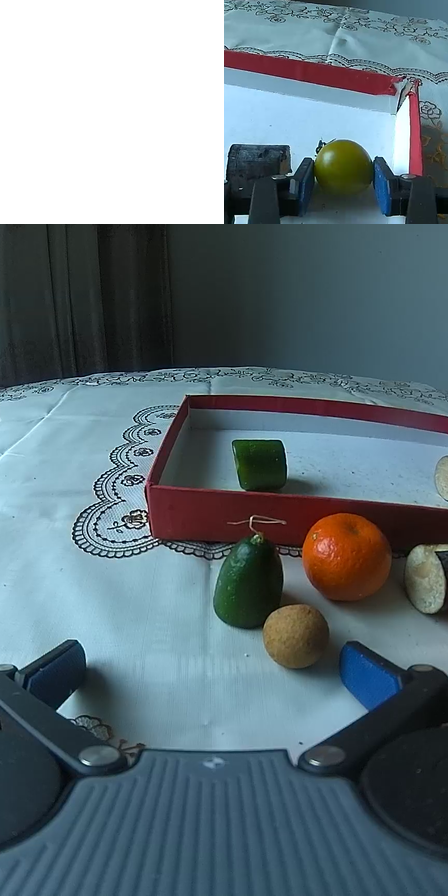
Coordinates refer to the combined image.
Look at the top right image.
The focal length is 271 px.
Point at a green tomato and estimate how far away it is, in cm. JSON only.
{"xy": [344, 166], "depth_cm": 12.9}
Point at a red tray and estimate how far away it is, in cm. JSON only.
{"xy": [273, 68], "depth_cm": 23.6}
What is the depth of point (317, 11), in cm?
48.3
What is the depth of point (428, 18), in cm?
102.1
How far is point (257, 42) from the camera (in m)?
0.351
